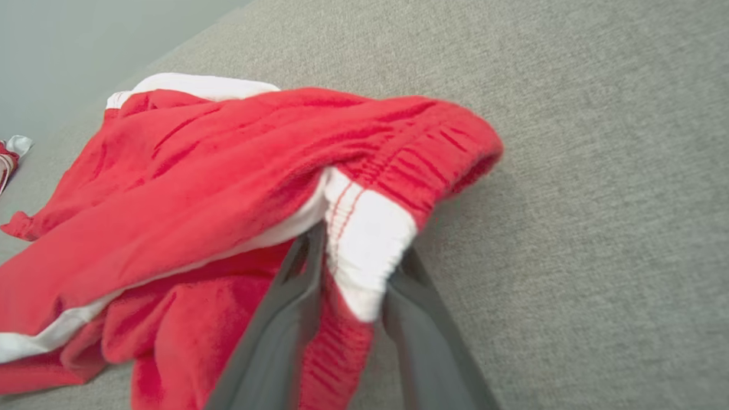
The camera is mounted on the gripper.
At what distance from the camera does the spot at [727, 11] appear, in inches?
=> I'd say 5.2 in.
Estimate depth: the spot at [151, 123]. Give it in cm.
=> 18.8 cm from the camera.
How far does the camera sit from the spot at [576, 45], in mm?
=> Close to 151 mm.
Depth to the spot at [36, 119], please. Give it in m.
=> Close to 0.855 m.
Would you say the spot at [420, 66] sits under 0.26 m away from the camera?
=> yes
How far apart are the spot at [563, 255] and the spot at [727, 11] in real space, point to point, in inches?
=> Roughly 4.2 in in a straight line.
